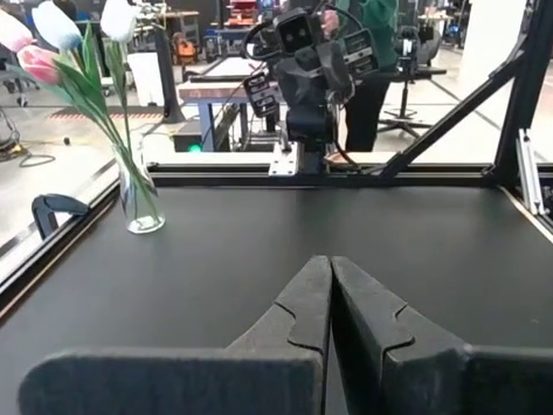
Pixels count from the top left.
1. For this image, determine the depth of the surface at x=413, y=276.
0.467 meters
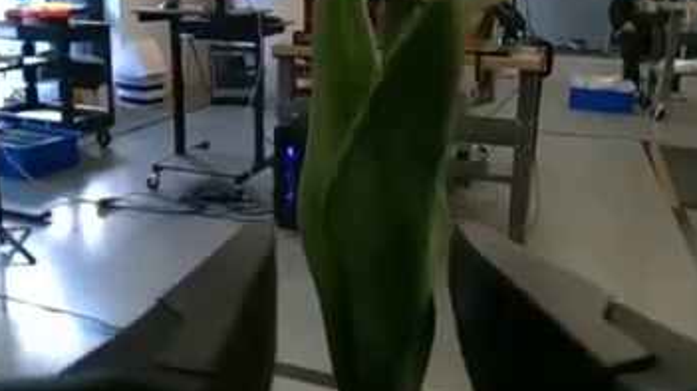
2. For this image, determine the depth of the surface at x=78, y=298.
2.463 meters
